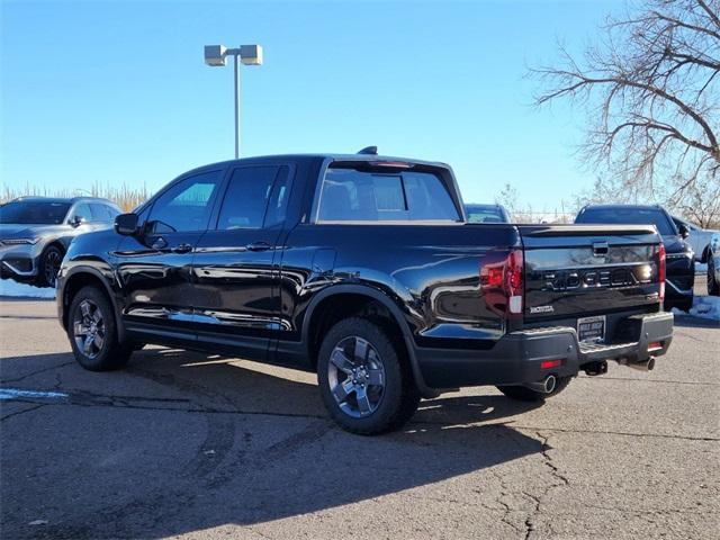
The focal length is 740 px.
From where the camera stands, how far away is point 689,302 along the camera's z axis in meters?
11.5

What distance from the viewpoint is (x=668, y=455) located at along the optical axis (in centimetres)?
468

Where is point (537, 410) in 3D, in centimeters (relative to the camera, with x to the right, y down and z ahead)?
(138, 109, 576)

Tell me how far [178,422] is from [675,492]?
11.0 ft

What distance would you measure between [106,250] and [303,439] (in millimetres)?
3069

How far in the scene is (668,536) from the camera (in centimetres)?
349

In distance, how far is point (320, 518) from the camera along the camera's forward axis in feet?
12.2

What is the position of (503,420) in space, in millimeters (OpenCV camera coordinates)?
(1065, 1116, 5484)

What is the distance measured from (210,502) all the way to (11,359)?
15.4 feet

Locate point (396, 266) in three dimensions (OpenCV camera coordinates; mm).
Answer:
(234, -25, 4723)

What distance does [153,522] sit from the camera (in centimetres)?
367

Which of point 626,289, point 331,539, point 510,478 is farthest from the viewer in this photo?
point 626,289

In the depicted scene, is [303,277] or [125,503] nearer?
[125,503]

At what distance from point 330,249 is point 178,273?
1732 mm

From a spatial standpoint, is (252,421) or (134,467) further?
(252,421)

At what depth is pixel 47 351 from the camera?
8.16 metres

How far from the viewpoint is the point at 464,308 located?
4477 mm

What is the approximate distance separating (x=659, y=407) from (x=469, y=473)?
2.26 m

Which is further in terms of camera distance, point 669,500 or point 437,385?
point 437,385

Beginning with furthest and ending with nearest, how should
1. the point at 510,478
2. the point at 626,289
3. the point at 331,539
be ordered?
1. the point at 626,289
2. the point at 510,478
3. the point at 331,539

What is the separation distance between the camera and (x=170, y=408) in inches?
227

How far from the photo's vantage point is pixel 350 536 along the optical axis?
352 cm

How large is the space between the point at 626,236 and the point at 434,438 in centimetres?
192
